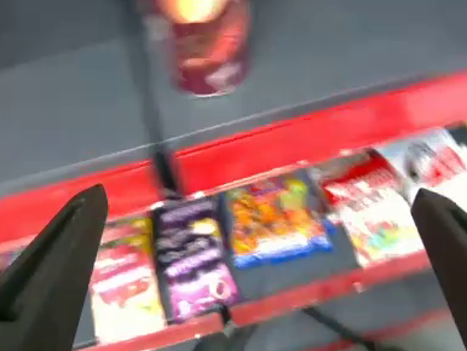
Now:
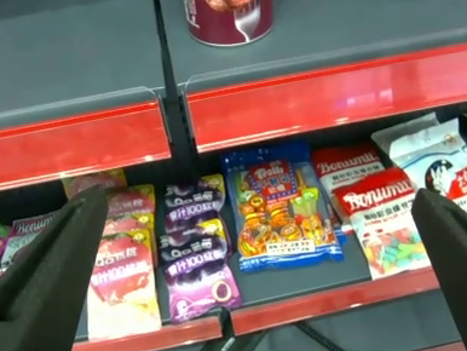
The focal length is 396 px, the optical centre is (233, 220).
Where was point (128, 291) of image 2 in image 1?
[131, 295]
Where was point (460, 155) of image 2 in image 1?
[439, 138]
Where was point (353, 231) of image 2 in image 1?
[340, 222]
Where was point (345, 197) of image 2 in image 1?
[330, 189]
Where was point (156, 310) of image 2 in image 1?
[160, 311]
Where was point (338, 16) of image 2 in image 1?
[310, 56]
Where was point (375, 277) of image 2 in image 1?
[364, 264]
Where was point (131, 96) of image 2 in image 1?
[124, 155]
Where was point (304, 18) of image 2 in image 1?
[278, 61]
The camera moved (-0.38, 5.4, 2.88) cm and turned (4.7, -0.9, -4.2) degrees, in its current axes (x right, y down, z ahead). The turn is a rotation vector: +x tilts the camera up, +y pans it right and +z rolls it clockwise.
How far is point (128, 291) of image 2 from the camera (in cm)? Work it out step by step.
Match in image 1: (131, 295)
Lens distortion: small
Corrected for the turn = (131, 295) rotated by (-4.7, 0.9, 4.2) degrees = (129, 321)
Disparity in y = 321 - 291 = 30 px
Pixels from centre = 321 - 220 = 101 px
Depth = (focal length × move down - pixels from centre × move ahead) / disparity = (396 × 5.4 - 101 × 2.88) / 30 = (2138.4 - 290.88) / 30 = 1847.52 / 30 = 61.6 cm
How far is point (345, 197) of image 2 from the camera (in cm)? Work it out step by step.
Match in image 1: (330, 189)
Lens distortion: small
Corrected for the turn = (330, 189) rotated by (-4.7, 0.9, 4.2) degrees = (337, 229)
Disparity in y = 229 - 197 = 32 px
Pixels from centre = 229 - 220 = 9 px
Depth = (focal length × move down - pixels from centre × move ahead) / disparity = (396 × 5.4 - 9 × 2.88) / 32 = (2138.4 - 25.92) / 32 = 2112.48 / 32 = 66.0 cm
